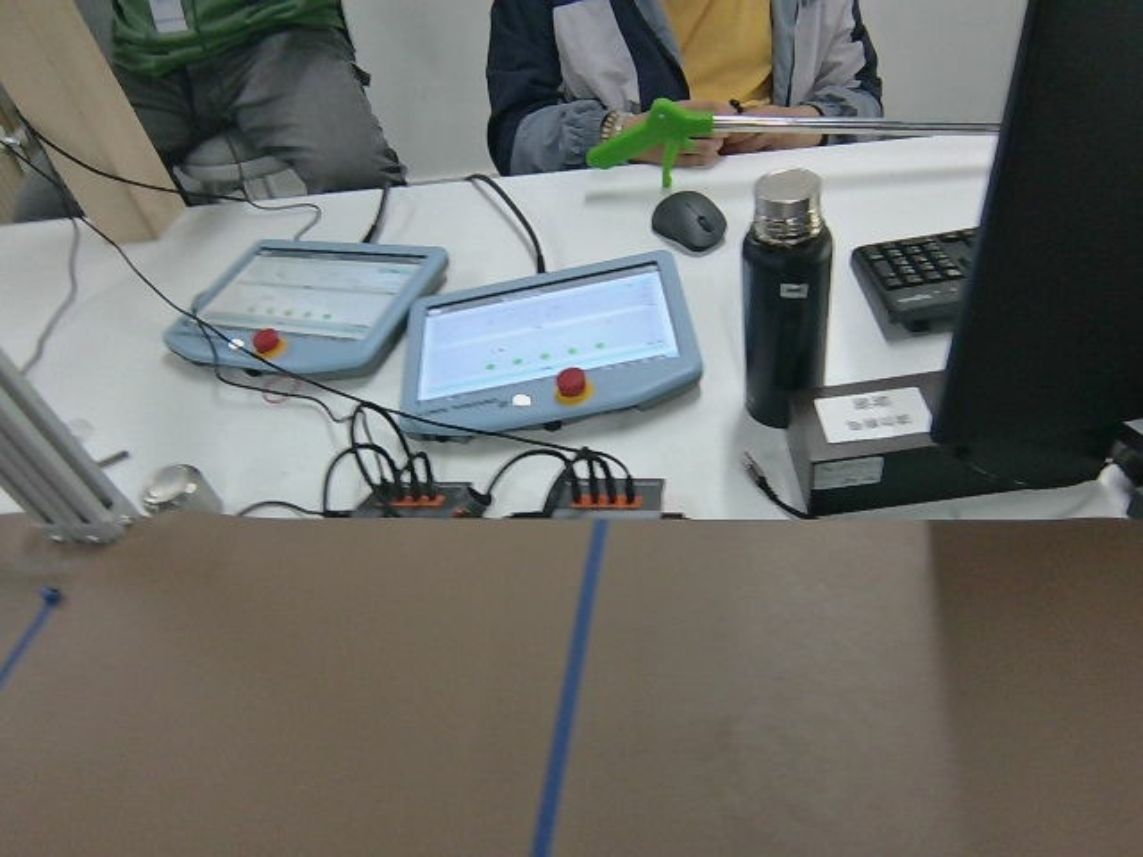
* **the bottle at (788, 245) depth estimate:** 58.8 cm
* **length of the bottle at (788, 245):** 20.1 cm
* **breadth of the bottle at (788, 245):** 6.2 cm
